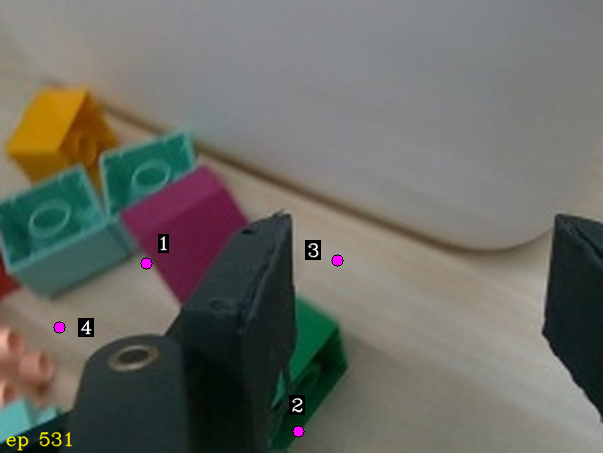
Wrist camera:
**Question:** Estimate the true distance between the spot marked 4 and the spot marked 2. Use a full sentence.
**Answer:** Taking depth into account, the spot marked 4 and the spot marked 2 are 8.8 cm apart.

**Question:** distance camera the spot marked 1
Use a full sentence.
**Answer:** Looking through the camera, the spot marked 1 is about 20.2 cm away.

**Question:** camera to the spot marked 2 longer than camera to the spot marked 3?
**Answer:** no

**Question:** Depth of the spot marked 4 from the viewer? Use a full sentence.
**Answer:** From the look of it, the spot marked 4 is 19.2 cm from the camera.

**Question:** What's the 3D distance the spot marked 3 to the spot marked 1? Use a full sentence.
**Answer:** A straight line from the spot marked 3 to the spot marked 1 would be 6.7 cm long.

